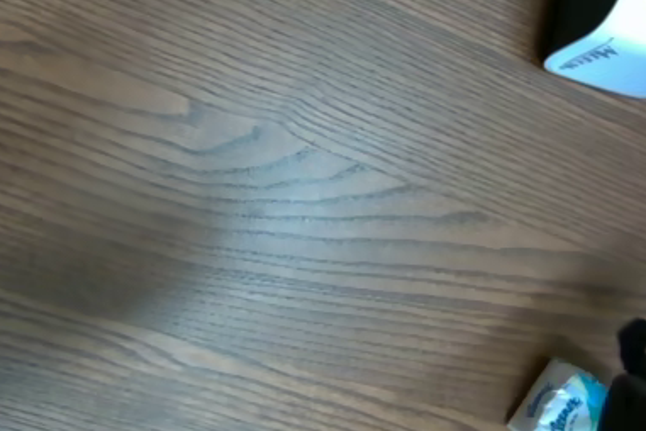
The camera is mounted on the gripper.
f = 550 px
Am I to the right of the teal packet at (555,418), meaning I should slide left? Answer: Nope
